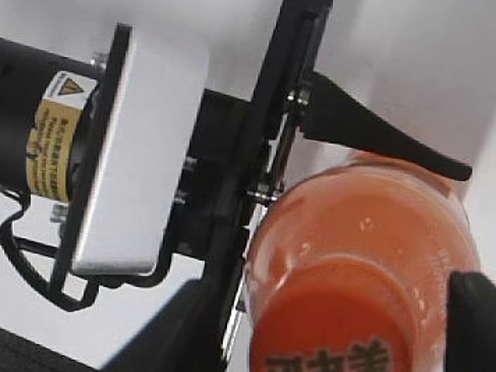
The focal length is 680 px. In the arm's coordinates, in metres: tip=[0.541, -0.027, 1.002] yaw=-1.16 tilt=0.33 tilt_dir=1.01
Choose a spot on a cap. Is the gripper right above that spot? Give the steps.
Cap: at (330, 367)
Where the gripper would land: (333, 328)
Offset right in the image ≈ 0.000 m
Offset up in the image ≈ -0.005 m
Image right, in the arm's axes = (cos(yaw), sin(yaw)) = (cos(-1.16), sin(-1.16)) = (0.399, -0.917)
Image up, in the arm's axes = (-sin(yaw), cos(yaw)) = (0.917, 0.399)
Move = offset right * image right + offset up * image up = 0.000 * (0.399, -0.917) + (-0.005) * (0.917, 0.399) = (-0.005, -0.002) m
New position = tip + move = (0.541, -0.027) + (-0.005, -0.002) = (0.536, -0.029) m
Length of the move = sqrt((-0.005)^2 + (-0.002)^2) = 0.005 m
Lined up (within 0.02 m)? 0.005 < 0.02, so yes
